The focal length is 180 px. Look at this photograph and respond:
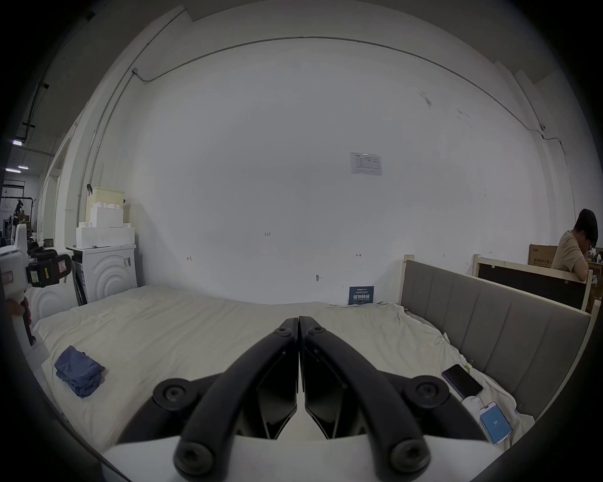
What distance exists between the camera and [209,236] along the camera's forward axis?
1.194 metres

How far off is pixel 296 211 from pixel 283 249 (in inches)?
10.29

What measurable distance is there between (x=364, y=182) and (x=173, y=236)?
1516 millimetres

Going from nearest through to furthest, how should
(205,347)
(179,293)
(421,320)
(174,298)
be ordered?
(205,347), (421,320), (174,298), (179,293)

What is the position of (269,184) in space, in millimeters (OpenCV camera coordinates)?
(-221, -386, 1164)

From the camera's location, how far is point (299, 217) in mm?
1163

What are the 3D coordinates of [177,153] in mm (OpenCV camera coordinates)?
(-1077, -769, 1184)

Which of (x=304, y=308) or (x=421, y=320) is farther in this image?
(x=304, y=308)

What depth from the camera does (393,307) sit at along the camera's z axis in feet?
3.230

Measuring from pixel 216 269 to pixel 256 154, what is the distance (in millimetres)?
882

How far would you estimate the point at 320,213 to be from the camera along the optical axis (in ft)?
3.795

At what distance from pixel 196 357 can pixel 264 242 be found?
82.0cm

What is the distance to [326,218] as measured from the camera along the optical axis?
1156mm

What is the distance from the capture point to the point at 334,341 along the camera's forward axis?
2.92 inches

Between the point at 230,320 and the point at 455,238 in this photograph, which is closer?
the point at 230,320

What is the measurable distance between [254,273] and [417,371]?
1074 millimetres

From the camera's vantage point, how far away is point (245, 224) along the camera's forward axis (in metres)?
1.179

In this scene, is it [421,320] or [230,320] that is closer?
[421,320]

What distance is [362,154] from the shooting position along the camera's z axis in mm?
1128

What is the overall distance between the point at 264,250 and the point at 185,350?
0.788 metres

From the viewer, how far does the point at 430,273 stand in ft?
2.455

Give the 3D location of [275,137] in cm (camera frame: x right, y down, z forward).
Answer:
(-18.8, -75.6, 114.8)

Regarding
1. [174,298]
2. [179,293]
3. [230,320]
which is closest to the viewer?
[230,320]
